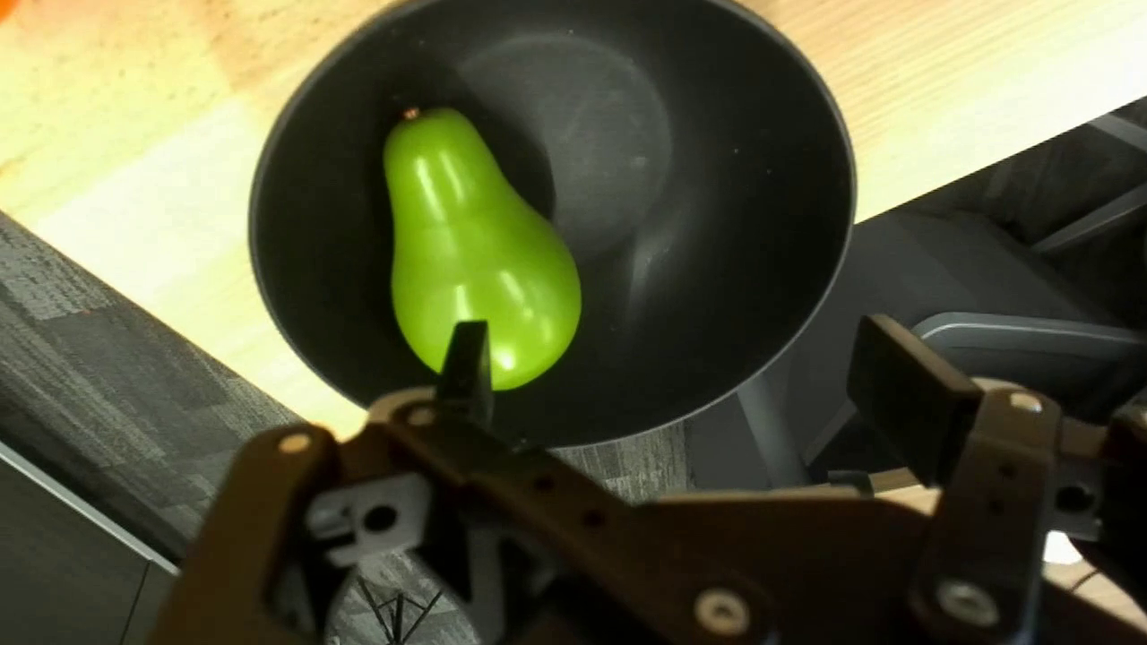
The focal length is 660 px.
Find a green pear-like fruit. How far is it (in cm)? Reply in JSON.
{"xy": [484, 261], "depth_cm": 20.7}
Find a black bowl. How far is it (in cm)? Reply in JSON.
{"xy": [651, 110], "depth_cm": 22.9}
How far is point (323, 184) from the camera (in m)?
0.195
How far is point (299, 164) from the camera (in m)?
0.176
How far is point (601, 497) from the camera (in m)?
0.086
